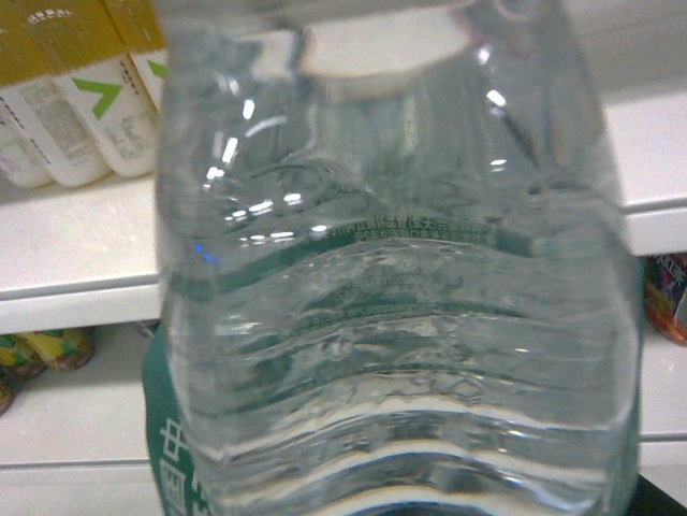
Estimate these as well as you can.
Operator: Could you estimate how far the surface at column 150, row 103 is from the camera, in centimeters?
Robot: Looks like 38.3cm.
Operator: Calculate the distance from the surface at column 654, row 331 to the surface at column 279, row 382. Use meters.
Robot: I'd say 0.518m.
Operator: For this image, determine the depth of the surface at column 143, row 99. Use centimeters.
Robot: About 37.9cm from the camera.
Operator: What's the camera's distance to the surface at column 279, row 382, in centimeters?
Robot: I'd say 15.8cm.
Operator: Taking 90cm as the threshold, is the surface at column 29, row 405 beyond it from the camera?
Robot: no
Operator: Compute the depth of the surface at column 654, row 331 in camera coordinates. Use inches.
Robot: Estimated at 19.9in.
